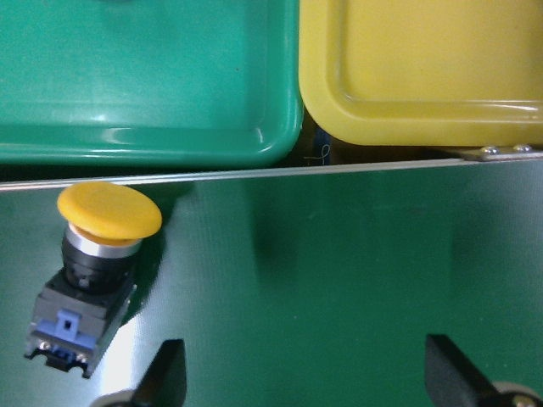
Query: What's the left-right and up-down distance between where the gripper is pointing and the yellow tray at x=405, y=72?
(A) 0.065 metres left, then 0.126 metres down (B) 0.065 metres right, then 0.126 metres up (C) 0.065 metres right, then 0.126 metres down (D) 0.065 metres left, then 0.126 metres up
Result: (B) 0.065 metres right, then 0.126 metres up
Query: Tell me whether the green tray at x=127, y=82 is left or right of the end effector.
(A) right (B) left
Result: (B) left
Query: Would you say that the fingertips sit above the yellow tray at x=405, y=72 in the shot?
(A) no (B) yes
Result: (A) no
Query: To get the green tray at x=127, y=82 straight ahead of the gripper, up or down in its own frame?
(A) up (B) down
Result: (A) up
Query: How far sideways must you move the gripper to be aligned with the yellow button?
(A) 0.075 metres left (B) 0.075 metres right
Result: (A) 0.075 metres left
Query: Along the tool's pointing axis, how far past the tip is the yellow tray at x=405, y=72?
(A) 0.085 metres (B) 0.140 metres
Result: (A) 0.085 metres
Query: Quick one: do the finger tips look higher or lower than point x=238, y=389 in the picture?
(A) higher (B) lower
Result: (A) higher
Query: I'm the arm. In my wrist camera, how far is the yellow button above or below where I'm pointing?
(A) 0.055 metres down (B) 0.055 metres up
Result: (B) 0.055 metres up
